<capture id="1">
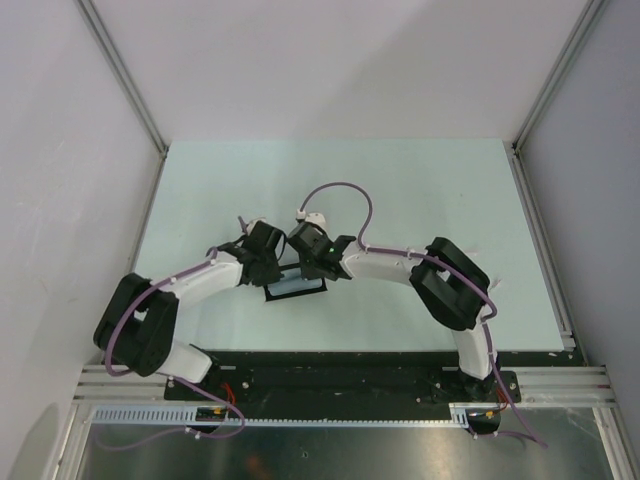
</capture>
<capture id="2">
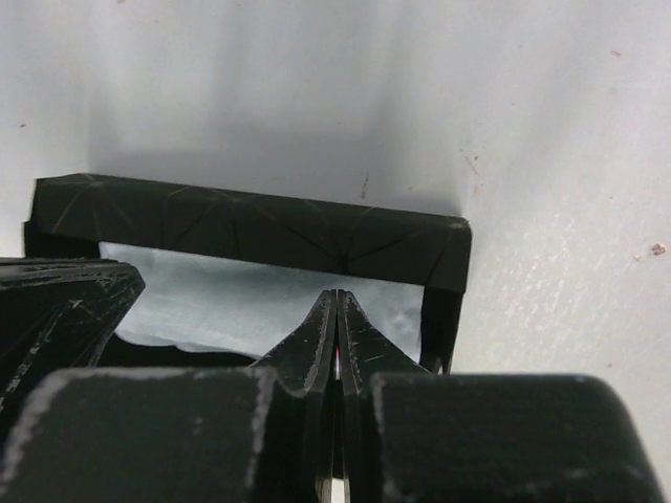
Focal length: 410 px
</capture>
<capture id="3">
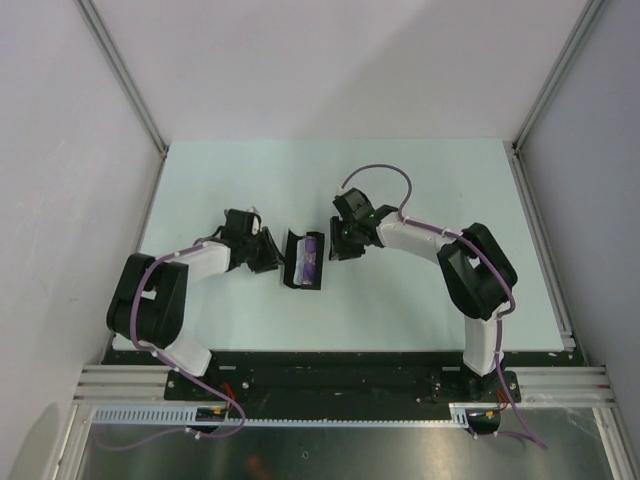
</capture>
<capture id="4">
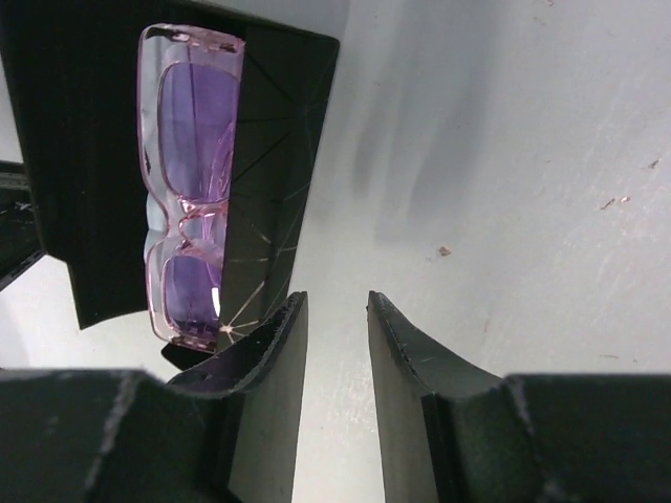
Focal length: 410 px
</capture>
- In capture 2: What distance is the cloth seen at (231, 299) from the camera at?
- 6.6 in
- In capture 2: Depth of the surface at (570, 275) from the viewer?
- 5.8 in
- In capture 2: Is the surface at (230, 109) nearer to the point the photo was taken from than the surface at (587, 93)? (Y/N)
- N
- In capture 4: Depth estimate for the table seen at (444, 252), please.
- 6.3 in
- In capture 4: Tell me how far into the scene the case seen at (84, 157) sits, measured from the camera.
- 6.5 in
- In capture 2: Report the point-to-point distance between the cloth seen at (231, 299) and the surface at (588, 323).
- 5.4 in
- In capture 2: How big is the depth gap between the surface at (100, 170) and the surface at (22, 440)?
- 5.6 in
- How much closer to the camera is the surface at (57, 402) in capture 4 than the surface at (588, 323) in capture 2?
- 4.7 in
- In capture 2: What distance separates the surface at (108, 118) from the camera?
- 6.5 in
